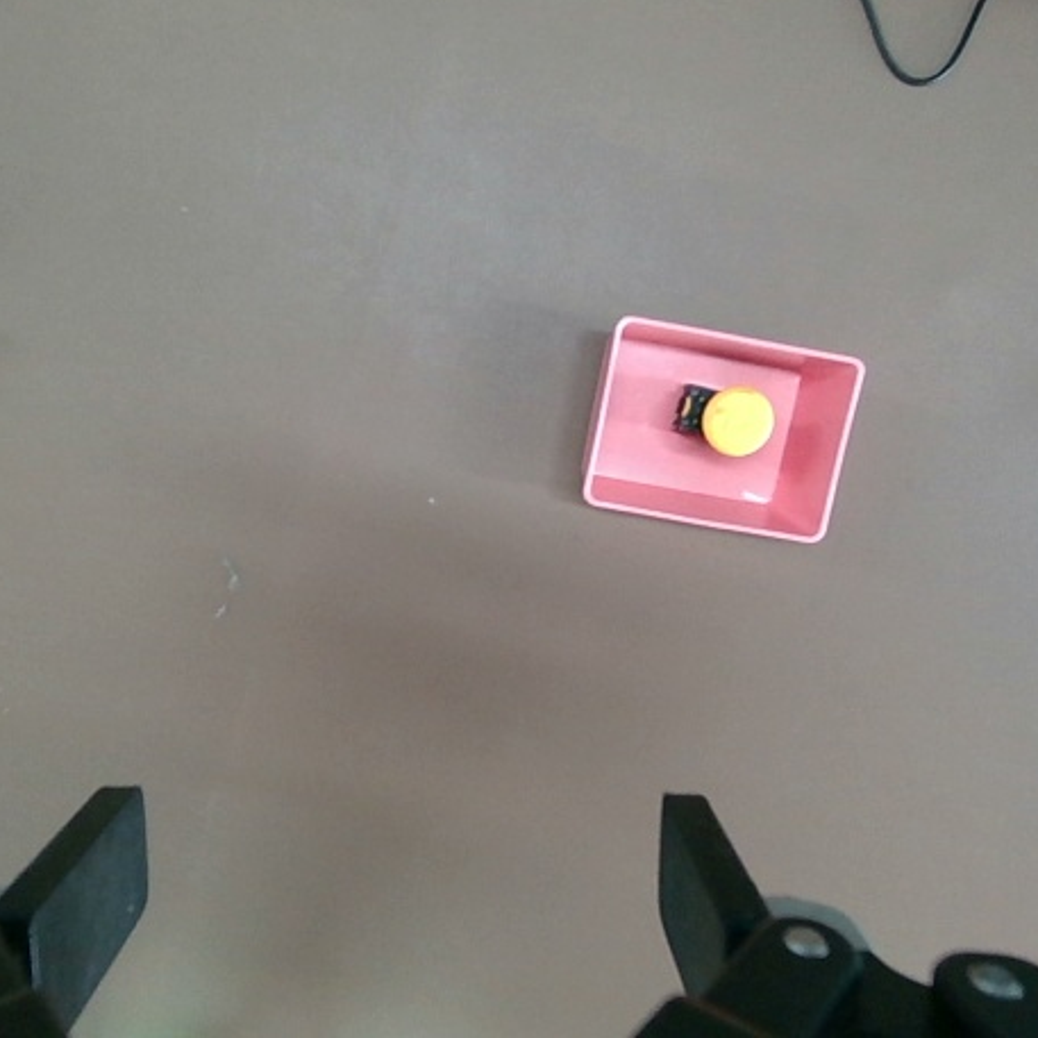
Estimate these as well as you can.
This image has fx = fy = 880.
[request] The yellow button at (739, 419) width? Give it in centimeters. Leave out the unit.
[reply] 3.9
